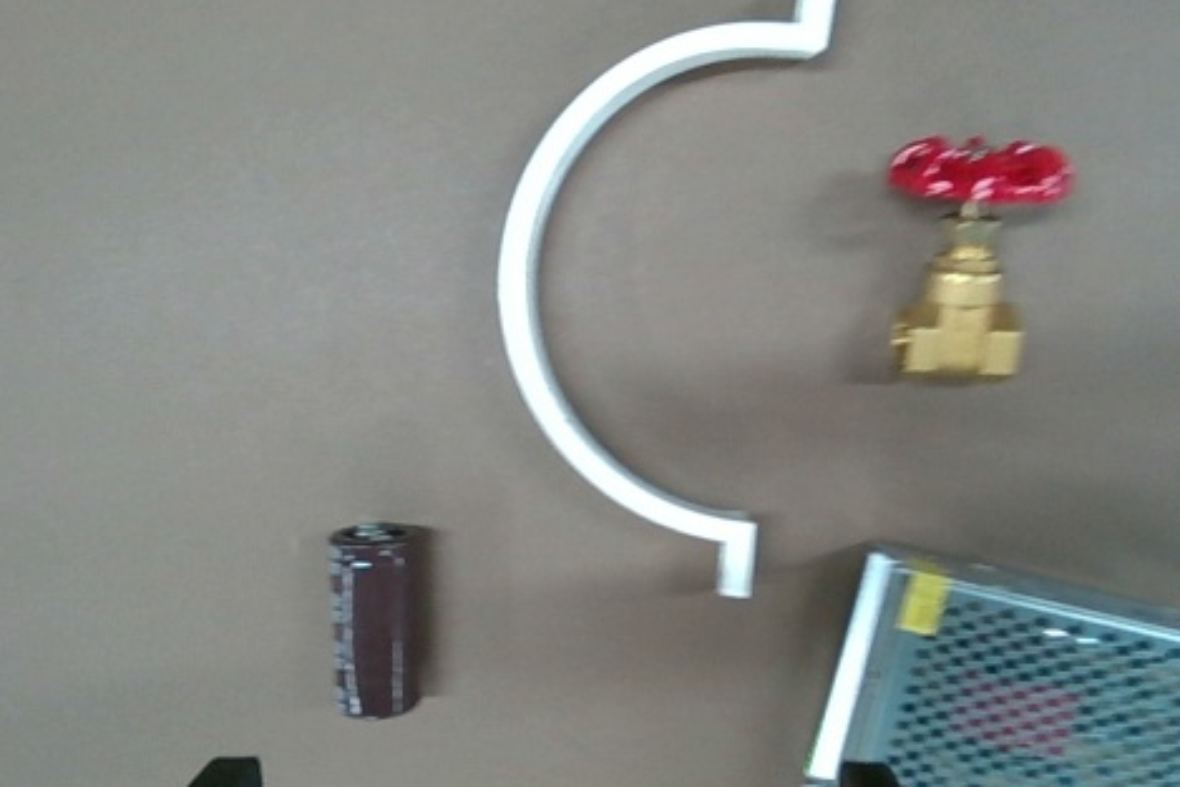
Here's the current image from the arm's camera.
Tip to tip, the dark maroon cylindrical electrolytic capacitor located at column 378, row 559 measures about 66 millimetres.
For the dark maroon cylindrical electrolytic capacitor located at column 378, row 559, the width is 29 millimetres.
